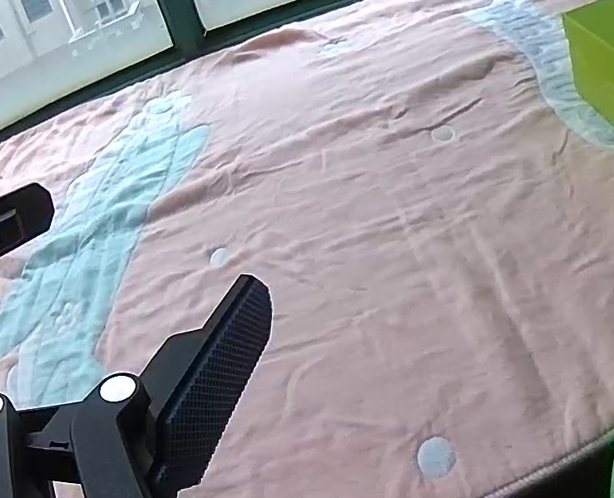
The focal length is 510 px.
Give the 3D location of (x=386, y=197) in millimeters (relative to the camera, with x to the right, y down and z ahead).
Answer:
(67, -44, 429)

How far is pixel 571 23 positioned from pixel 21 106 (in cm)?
90.1

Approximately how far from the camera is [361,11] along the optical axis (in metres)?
0.731

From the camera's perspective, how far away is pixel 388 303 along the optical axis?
355 mm

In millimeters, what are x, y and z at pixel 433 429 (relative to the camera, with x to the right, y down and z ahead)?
(67, 108, 282)

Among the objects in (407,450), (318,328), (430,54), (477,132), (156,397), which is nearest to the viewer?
(156,397)

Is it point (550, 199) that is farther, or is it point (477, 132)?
point (477, 132)

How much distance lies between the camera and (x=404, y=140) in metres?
0.473

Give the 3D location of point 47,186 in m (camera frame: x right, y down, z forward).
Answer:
(-0.367, -0.064, 0.649)

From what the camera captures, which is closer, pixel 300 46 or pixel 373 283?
pixel 373 283

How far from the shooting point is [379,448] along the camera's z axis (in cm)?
28.7

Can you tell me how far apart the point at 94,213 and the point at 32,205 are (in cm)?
41.5

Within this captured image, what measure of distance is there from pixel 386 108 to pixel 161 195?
0.259 meters

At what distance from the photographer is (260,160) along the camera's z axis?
1.723 ft

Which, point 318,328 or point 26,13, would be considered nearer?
point 318,328

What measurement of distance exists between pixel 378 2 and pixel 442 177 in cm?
44.7

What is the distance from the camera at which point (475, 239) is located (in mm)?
364

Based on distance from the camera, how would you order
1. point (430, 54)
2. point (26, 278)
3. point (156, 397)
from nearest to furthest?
1. point (156, 397)
2. point (26, 278)
3. point (430, 54)

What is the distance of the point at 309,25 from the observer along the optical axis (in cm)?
74.8

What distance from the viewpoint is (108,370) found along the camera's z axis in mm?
399

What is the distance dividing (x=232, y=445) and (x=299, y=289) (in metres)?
0.131

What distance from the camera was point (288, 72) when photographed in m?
0.650

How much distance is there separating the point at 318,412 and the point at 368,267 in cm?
12.1
